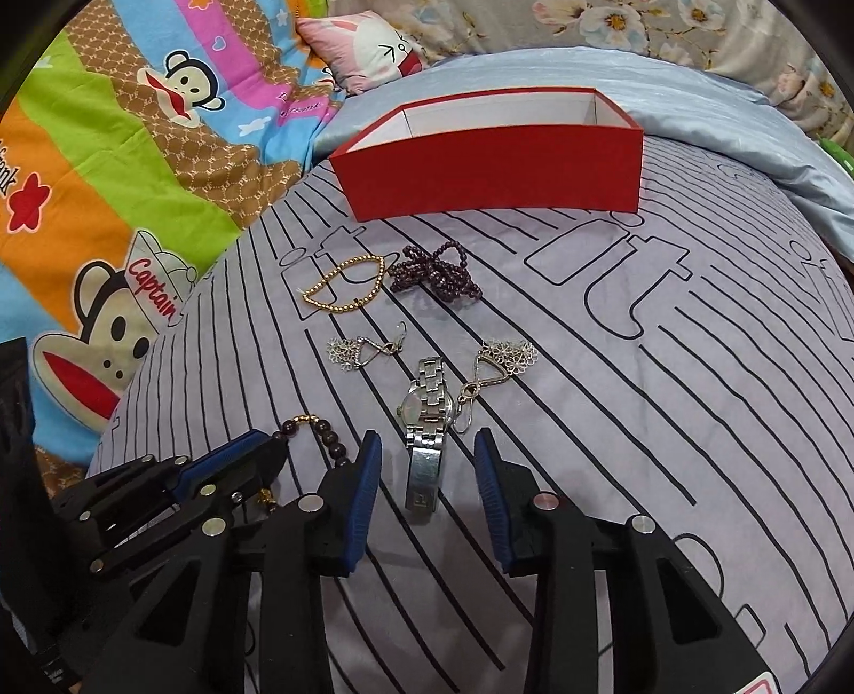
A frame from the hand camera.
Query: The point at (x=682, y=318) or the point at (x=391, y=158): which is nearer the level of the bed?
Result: The one that's lower is the point at (x=682, y=318).
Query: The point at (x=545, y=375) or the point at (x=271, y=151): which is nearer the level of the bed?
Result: Of the point at (x=545, y=375) and the point at (x=271, y=151), the point at (x=545, y=375) is lower.
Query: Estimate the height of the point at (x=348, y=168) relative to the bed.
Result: Measured up from the bed, the point at (x=348, y=168) is at 51 mm.
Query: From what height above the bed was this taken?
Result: The lens's height over the bed is 128 mm.
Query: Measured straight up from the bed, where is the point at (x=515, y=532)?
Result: The point at (x=515, y=532) is 46 mm above the bed.
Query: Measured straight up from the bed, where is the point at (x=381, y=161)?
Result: The point at (x=381, y=161) is 50 mm above the bed.
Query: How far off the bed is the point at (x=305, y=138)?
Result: Relative to the bed, the height of the point at (x=305, y=138) is 41 mm.
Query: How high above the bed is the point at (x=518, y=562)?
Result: Relative to the bed, the height of the point at (x=518, y=562) is 49 mm.
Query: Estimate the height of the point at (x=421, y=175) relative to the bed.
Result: The point at (x=421, y=175) is 34 mm above the bed.
